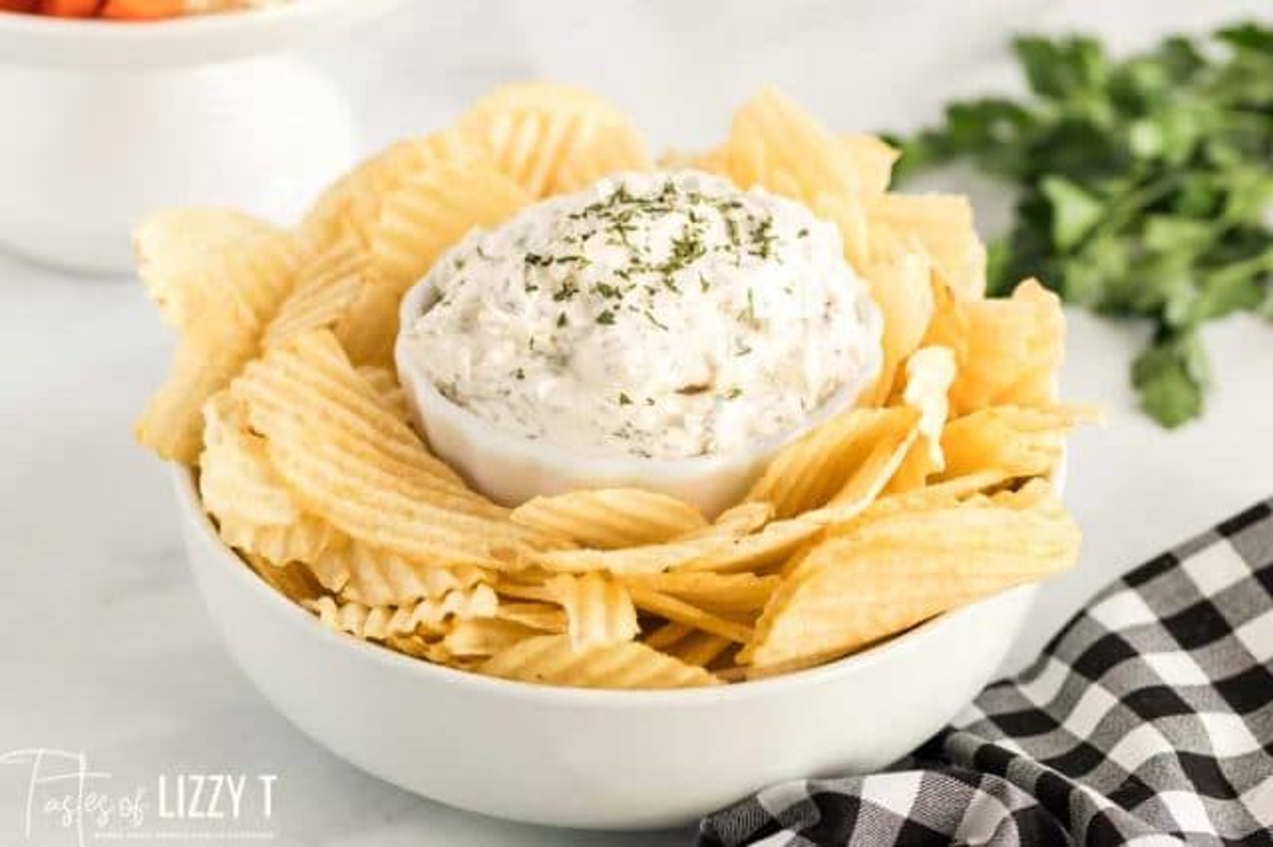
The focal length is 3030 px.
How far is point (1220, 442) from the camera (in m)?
0.832
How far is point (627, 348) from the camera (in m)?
0.658
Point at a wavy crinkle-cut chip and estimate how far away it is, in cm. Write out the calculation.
Position in the image: (906, 577)
Opposite edges: (738, 657), (1069, 517)
Size in pixels = sqrt((1069 - 738)**2 + (657 - 517)**2) = 359 px
Physical size ~ 7.4 cm
Depth = focal length * physical size / size in pixels = 3030 * 7.4 / 359 = 62.5 cm
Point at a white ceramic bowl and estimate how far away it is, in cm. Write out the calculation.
Position in the image: (591, 726)
Opposite edges: (245, 673), (937, 726)
Size in pixels = sqrt((937 - 245)**2 + (726 - 673)**2) = 694 px
Physical size ~ 14.6 cm
Depth = focal length * physical size / size in pixels = 3030 * 14.6 / 694 = 63.7 cm
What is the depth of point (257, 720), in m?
0.710
